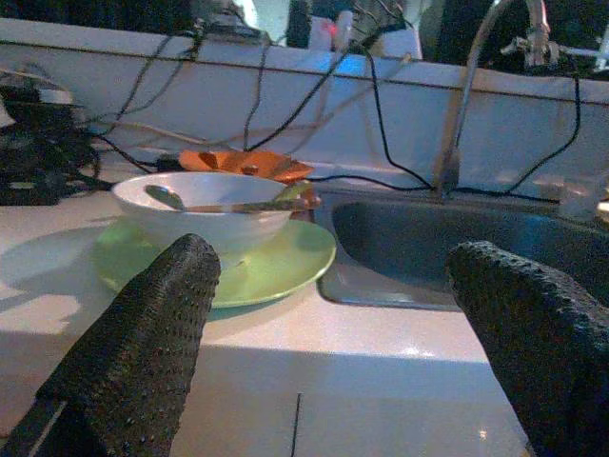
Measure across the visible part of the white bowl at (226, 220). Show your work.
Physical size ≈ 12.7 cm
Opposite edges: (124, 213), (284, 224)
Apparent size = √((284 − 124)² + (224 − 213)²) = 160 px
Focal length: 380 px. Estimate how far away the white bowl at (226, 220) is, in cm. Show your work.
Distance from the camera = focal length × physical size / apparent size = 380 × 12.7 / 160 = 30.2 cm
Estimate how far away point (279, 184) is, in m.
0.393
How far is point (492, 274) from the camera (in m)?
0.085
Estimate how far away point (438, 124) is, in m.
0.716
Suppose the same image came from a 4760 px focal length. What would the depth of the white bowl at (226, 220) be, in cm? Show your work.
Distance from the camera = focal length × physical size / apparent size = 4760 × 12.7 / 160 = 377.8 cm
